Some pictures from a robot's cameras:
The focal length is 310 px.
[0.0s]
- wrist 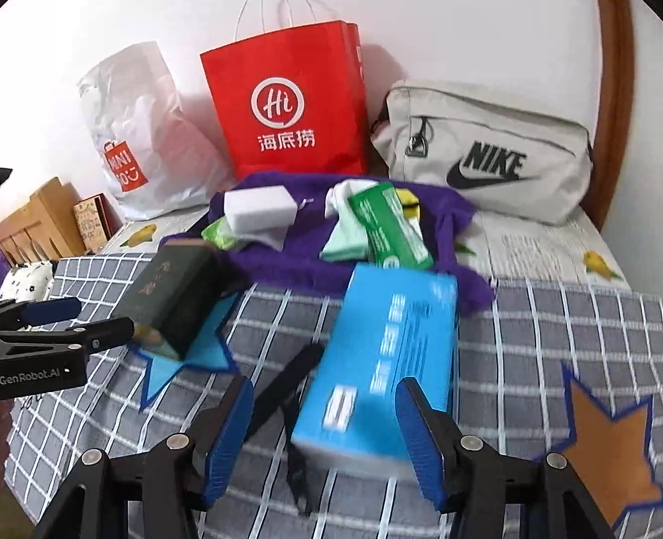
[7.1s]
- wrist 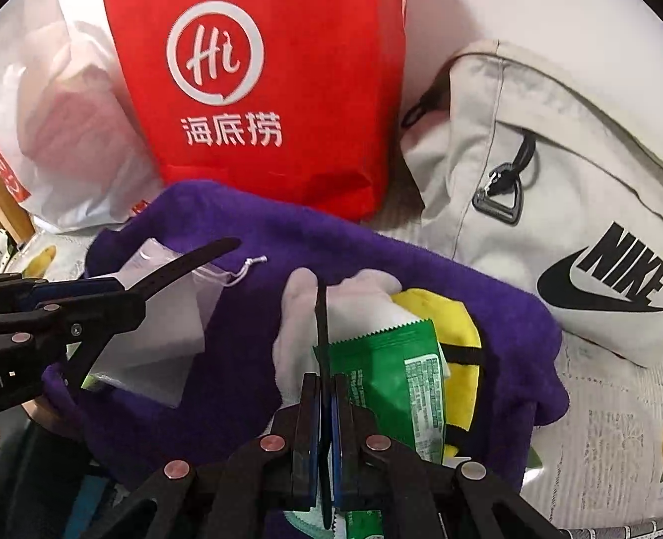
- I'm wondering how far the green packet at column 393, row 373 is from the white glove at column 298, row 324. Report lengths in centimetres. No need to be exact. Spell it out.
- five centimetres
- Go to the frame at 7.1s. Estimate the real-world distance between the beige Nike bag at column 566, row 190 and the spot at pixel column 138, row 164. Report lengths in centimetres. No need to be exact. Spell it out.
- thirty-eight centimetres
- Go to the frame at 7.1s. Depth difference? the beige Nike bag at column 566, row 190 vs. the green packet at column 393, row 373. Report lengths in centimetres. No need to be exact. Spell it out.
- three centimetres
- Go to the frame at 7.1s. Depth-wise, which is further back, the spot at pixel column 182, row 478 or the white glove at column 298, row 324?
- the white glove at column 298, row 324
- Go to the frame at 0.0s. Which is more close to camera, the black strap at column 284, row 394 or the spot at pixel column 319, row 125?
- the black strap at column 284, row 394
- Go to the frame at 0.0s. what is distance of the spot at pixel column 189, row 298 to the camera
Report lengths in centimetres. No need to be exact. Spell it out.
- twenty-eight centimetres
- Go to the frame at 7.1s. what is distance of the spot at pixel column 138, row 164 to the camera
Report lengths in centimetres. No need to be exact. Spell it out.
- twenty-seven centimetres
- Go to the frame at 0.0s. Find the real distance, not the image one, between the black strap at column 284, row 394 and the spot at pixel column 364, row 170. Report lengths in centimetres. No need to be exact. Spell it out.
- thirty-seven centimetres
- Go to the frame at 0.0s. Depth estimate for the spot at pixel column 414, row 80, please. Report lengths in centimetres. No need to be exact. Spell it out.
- thirty-eight centimetres
